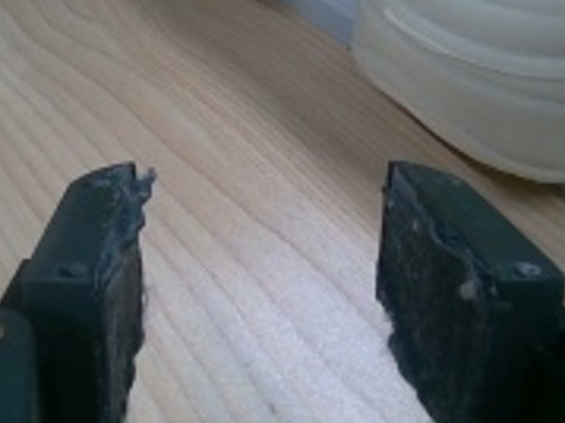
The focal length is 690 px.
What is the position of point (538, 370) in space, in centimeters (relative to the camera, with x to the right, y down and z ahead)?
(2.7, 1.7, 7.8)

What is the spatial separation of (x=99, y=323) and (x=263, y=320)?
4.06 inches

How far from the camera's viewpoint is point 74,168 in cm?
20.3

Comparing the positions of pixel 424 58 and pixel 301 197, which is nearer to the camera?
pixel 424 58

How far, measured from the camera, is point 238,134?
0.208 m

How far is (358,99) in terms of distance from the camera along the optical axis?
0.214m

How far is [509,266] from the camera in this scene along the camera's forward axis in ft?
0.254

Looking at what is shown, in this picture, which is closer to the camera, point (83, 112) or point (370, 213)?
point (370, 213)

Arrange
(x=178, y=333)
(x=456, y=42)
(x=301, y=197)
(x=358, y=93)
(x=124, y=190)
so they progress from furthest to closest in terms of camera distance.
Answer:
(x=358, y=93), (x=301, y=197), (x=178, y=333), (x=456, y=42), (x=124, y=190)

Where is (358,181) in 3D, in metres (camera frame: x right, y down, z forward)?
(0.021, -0.009, 0.197)

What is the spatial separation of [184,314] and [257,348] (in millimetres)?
21

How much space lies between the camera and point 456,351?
0.083 metres

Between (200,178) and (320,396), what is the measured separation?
7.2 cm

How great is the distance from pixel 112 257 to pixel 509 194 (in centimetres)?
14.0

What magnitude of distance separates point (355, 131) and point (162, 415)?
9.8 centimetres

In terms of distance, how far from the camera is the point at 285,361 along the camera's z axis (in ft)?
0.551

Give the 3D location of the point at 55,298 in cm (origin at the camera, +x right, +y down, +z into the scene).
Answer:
(-2.4, 0.9, 7.2)

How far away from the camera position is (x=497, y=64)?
14.9cm

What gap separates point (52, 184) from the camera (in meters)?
0.200

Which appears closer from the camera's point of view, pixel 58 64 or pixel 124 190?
pixel 124 190

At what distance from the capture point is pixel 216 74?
22.2 centimetres

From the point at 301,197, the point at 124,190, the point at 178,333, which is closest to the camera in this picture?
the point at 124,190
